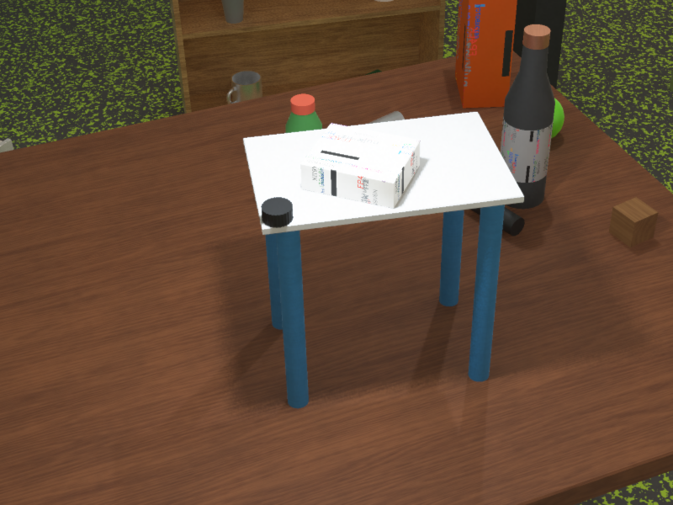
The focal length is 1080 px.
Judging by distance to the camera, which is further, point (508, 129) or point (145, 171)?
point (145, 171)

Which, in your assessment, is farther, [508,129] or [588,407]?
[508,129]

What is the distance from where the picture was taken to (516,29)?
2771 millimetres

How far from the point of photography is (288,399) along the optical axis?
110.2 centimetres

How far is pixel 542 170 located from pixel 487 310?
1.082ft

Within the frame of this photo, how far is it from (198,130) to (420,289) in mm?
456

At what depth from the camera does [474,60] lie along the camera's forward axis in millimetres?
1510

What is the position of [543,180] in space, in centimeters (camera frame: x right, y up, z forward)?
(25.8, 9.0, 135.0)

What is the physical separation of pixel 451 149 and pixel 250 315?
12.53 inches

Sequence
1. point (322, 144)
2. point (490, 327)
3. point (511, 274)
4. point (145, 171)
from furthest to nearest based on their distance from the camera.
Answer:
point (145, 171) → point (511, 274) → point (490, 327) → point (322, 144)

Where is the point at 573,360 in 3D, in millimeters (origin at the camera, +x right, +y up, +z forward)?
(251, -114, 1147)

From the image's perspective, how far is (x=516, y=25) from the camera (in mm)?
2765

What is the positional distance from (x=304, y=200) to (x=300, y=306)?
106 mm

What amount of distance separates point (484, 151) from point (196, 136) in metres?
0.59

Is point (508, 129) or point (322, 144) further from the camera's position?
point (508, 129)

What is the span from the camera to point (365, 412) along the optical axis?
109.5 cm

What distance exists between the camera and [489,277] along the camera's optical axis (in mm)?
1039

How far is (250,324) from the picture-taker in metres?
1.20

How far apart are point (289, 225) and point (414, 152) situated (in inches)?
5.38

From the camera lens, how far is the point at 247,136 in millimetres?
1510

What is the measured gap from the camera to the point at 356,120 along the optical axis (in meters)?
1.54

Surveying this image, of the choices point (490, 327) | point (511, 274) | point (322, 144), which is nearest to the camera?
point (322, 144)

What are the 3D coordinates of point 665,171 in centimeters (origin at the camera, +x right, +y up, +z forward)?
(85.2, 21.0, 281.2)
